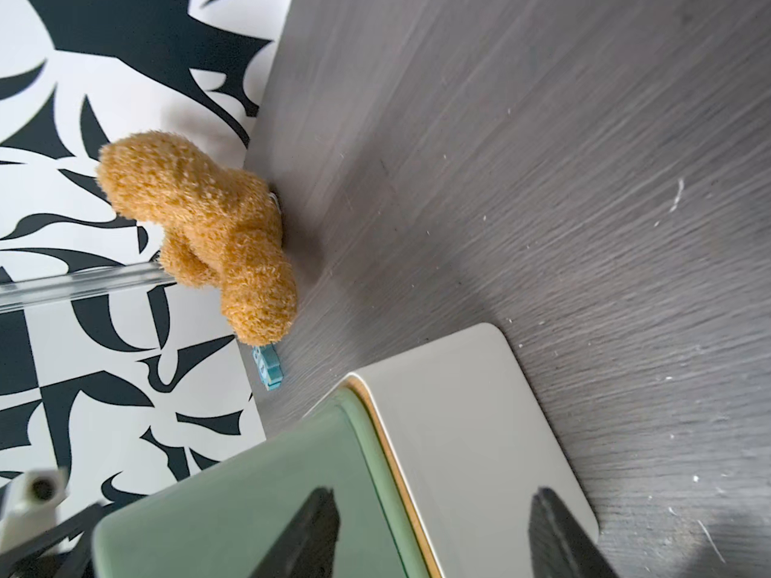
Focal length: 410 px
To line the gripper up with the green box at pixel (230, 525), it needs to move three inches to the left.
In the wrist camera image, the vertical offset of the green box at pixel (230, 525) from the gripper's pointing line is two inches down.
